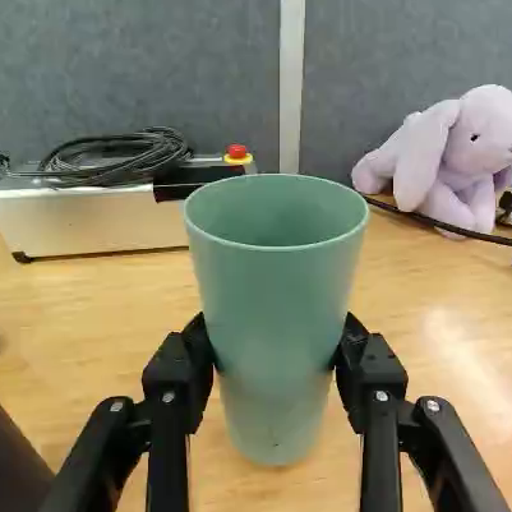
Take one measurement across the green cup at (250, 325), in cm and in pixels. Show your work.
Physical size ≈ 14.1 cm
Edges: (228, 423), (284, 175)
Size in the image = √((284 - 228)² + (423 - 175)²) = 254 px
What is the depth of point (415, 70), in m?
0.576
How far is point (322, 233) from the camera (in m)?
0.155
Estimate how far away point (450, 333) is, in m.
0.333
